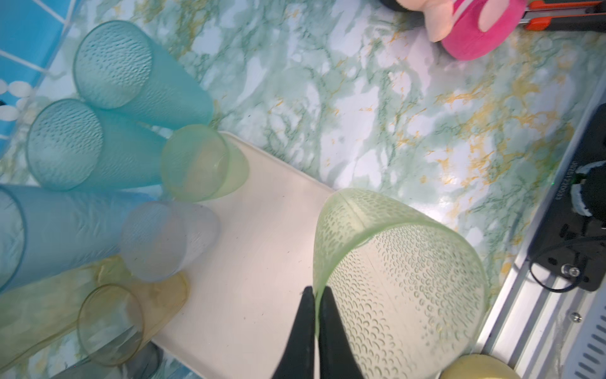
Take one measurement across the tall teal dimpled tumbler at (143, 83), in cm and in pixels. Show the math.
True span ≈ 6.8 cm
Edge pixels: (120, 112), (168, 54)
Apparent span = sqrt((168 - 120)^2 + (112 - 54)^2) = 75 px
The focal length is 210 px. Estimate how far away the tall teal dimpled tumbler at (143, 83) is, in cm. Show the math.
Depth = focal length * true span / apparent span = 210 * 6.8 / 75 = 19.0 cm
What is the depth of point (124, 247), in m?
0.212
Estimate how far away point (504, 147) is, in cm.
26.2
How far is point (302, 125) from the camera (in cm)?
28.8
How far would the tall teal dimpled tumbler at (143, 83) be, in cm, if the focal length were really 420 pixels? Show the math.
Depth = focal length * true span / apparent span = 420 * 6.8 / 75 = 38.1 cm
